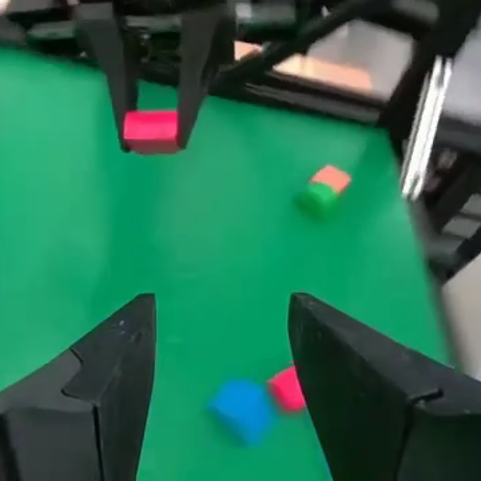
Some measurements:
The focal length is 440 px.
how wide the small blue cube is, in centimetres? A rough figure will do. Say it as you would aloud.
four centimetres
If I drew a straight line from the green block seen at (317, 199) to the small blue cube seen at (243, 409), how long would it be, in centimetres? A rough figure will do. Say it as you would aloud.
twenty-three centimetres
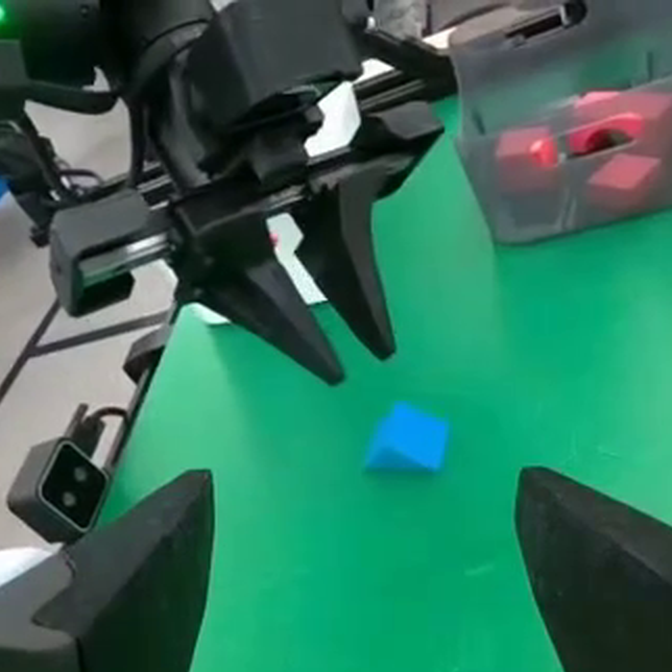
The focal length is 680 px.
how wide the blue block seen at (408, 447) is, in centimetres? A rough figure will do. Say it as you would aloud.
three centimetres
